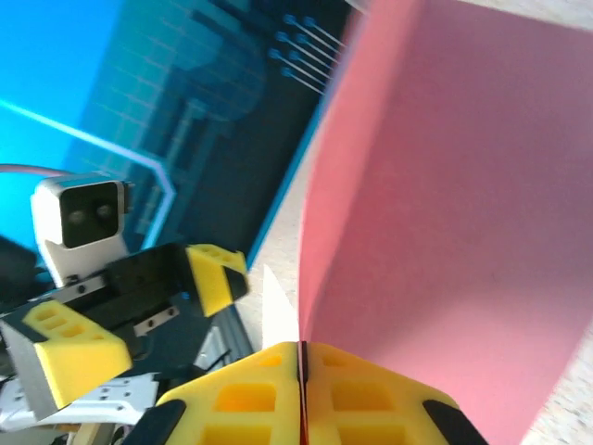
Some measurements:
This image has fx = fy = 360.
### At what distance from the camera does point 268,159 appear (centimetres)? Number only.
81.8

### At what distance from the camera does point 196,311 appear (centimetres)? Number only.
28.8

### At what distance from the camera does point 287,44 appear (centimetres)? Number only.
76.1

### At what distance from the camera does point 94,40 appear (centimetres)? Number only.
64.5

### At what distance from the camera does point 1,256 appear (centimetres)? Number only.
26.0

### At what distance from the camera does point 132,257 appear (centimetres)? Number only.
26.4

